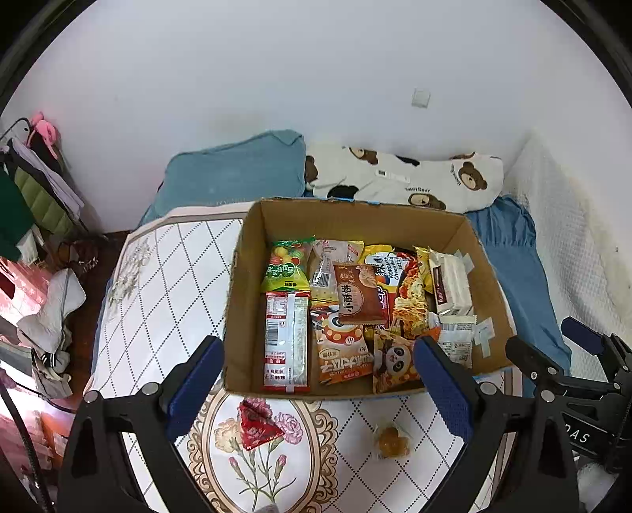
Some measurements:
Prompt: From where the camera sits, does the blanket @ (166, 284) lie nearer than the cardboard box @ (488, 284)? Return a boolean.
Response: False

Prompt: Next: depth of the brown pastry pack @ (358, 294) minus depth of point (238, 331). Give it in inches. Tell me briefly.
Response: About 2.3 in.

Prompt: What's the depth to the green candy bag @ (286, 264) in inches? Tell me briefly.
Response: Approximately 11.6 in.

